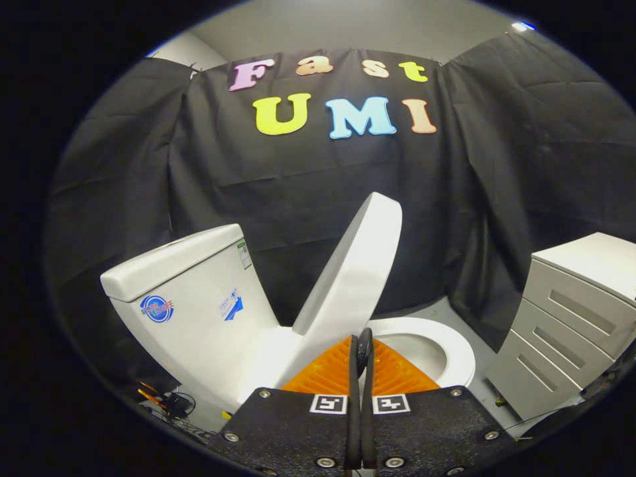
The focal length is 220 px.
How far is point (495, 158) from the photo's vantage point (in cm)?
74.8

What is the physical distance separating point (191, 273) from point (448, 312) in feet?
4.235

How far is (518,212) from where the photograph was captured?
0.683 meters

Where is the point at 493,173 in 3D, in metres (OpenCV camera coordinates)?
(0.853, -0.398, 0.777)

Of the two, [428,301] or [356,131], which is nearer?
[356,131]

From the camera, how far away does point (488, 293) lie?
853mm

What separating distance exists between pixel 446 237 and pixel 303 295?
884mm

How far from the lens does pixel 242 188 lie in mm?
1005

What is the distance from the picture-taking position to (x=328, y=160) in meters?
1.010

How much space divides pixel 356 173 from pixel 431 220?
1.641 ft

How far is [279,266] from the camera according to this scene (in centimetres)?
106.0

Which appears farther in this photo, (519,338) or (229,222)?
(229,222)

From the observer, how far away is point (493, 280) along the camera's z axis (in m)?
0.839

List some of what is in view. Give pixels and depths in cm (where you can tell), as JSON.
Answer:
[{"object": "grey floor", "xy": [430, 312], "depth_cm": 108.4}, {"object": "white drawer cabinet", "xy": [581, 318]}, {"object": "black cloth wall", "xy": [305, 199], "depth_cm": 102.4}, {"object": "white ceramic tank", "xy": [189, 298], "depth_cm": 25.9}, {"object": "glossy white plastic toilet lid", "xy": [353, 271]}]

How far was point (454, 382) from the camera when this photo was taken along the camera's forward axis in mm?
233

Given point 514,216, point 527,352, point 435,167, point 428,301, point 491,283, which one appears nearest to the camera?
point 527,352

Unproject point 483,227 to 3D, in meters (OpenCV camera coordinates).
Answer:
(0.867, -0.079, 0.903)

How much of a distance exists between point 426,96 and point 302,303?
5.300ft
